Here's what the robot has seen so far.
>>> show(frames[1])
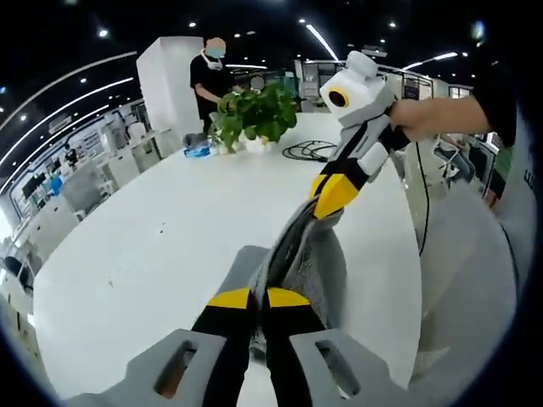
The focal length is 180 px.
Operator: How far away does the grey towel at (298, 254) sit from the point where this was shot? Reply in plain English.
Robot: About 0.150 metres.
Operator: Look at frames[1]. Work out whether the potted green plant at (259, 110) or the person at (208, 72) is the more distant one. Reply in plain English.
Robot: The person, I'd say.
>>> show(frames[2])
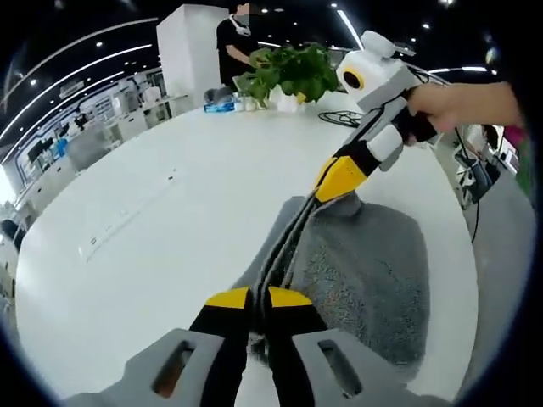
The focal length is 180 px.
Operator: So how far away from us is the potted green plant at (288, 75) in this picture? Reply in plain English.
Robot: Its depth is about 0.474 metres.
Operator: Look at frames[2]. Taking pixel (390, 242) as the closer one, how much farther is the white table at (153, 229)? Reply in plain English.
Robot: Around 0.055 metres deeper.
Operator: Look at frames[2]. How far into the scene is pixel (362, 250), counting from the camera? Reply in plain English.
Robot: It's roughly 0.161 metres from the lens.
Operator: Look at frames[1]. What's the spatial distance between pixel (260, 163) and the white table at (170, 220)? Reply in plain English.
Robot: 0.384 metres
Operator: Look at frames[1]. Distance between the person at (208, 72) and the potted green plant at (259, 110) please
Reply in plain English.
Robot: Looks like 1.084 metres.
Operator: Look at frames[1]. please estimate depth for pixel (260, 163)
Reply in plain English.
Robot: Pixel (260, 163) sits about 0.661 metres away.
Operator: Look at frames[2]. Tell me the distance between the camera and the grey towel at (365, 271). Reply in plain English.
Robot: About 0.143 metres.
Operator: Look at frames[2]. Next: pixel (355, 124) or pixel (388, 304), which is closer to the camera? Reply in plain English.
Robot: Pixel (388, 304) is closest.
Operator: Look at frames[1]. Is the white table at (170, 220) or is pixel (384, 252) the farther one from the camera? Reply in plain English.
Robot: It's the white table at (170, 220).
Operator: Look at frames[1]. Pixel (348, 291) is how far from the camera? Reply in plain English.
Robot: It's about 0.241 metres away.
